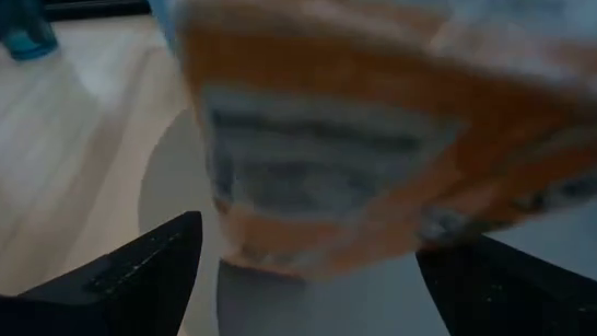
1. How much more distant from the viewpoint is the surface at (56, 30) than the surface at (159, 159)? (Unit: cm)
22.3 centimeters
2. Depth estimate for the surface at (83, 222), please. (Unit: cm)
25.3 centimeters
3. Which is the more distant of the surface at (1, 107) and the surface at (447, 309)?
the surface at (1, 107)
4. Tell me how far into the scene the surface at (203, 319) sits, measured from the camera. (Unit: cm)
19.5 centimeters
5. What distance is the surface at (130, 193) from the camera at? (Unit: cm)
27.2 centimeters
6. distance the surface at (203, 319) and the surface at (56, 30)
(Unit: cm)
54.1 centimeters
